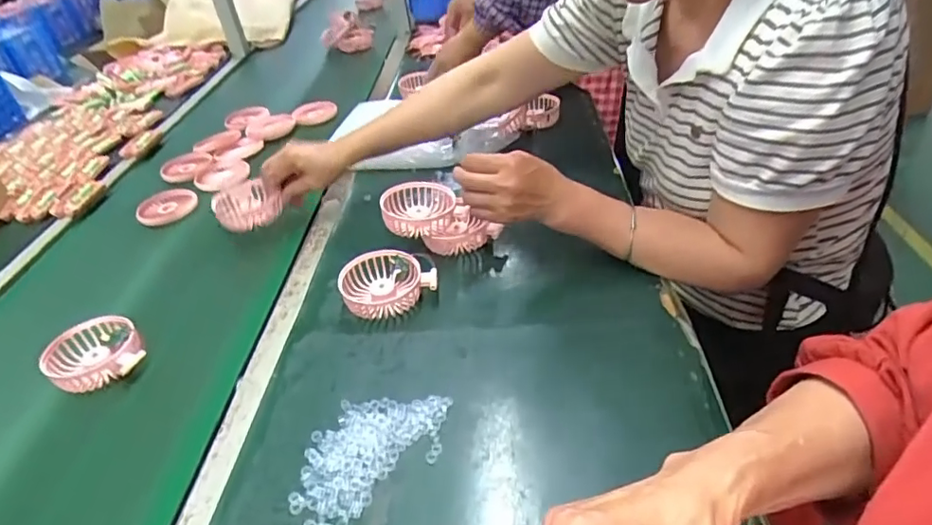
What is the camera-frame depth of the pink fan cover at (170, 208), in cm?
86.0
